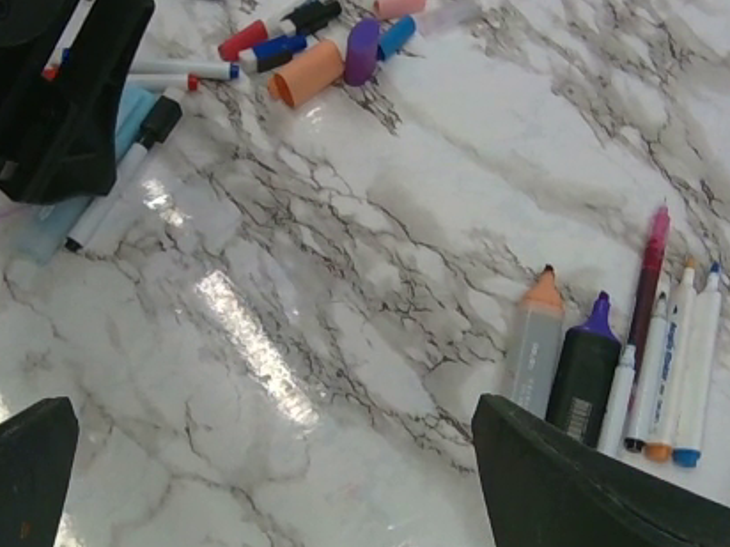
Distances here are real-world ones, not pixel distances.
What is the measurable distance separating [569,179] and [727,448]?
0.16 meters

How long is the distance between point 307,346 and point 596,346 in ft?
0.47

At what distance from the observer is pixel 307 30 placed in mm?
428

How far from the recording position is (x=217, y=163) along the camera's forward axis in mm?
395

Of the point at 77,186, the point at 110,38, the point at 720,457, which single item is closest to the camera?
the point at 110,38

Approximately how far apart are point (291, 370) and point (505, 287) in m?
0.12

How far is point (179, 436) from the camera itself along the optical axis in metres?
0.33

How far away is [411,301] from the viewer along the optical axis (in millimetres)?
372

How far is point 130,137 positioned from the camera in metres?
0.39

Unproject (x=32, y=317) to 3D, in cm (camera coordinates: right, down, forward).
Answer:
(-17.5, 2.3, 35.2)

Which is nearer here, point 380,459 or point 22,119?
point 22,119

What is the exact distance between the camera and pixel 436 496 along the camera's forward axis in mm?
334

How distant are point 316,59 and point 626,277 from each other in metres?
0.21

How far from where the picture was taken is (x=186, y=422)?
33.8 cm

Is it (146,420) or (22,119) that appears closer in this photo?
(22,119)

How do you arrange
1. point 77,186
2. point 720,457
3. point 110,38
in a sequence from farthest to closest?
point 720,457 > point 77,186 > point 110,38

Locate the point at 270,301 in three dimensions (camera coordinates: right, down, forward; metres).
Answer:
(-0.050, 0.015, 0.366)

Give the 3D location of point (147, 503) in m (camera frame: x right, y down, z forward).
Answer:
(-0.105, 0.111, 0.321)

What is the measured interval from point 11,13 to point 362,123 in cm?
25.6

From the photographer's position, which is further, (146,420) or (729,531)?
(146,420)

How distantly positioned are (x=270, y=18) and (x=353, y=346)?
0.21m

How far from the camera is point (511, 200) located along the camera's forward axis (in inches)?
15.78

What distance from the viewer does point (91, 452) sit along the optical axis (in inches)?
12.89
